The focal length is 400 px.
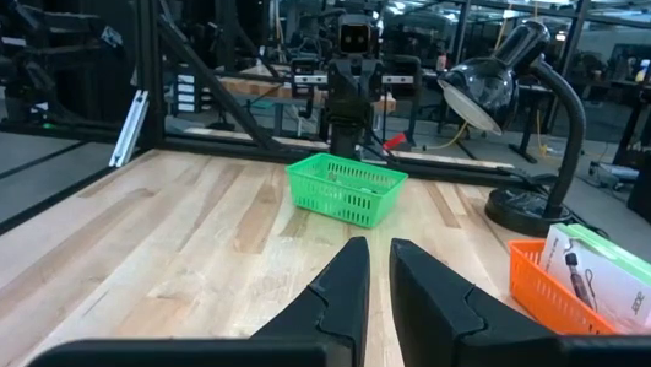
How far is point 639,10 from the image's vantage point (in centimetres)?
368.9

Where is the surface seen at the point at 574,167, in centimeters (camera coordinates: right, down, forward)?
(35.7, -2.3, 54.7)

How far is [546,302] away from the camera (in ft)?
1.18

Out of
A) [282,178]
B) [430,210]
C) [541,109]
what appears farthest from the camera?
[541,109]

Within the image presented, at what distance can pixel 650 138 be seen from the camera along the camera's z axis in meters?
3.24

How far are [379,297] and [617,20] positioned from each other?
462.0 cm

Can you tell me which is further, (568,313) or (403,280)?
(568,313)

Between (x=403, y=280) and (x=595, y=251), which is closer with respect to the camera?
(x=403, y=280)

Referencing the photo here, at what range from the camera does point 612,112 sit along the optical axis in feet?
12.18

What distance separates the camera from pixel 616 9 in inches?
149.44

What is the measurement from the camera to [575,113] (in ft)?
1.73

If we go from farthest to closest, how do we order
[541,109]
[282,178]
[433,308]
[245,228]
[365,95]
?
[541,109]
[282,178]
[365,95]
[245,228]
[433,308]

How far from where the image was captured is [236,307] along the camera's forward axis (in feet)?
1.20

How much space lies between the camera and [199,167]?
2.302 ft

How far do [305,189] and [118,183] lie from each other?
0.28 metres

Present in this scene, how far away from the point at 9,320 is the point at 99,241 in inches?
5.11

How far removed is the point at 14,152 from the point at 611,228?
3.19m

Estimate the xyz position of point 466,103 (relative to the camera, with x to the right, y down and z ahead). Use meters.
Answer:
(0.203, -0.115, 0.562)

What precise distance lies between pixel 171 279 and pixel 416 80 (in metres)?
0.42

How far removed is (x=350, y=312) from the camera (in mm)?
65

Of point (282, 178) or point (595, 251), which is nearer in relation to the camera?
point (595, 251)

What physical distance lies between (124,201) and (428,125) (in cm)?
380.5

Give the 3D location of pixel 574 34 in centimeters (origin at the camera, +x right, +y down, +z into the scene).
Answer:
(259.5, -154.7, 399.3)
